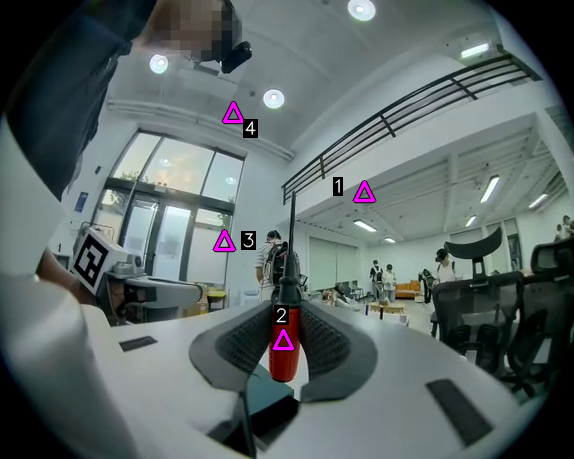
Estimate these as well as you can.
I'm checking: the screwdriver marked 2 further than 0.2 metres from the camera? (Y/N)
N.

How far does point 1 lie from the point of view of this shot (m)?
2.39 metres.

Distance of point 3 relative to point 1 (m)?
3.38 metres.

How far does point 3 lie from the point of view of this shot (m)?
3.25 metres.

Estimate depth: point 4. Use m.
3.06 metres.

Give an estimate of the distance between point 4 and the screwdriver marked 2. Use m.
4.88 metres.

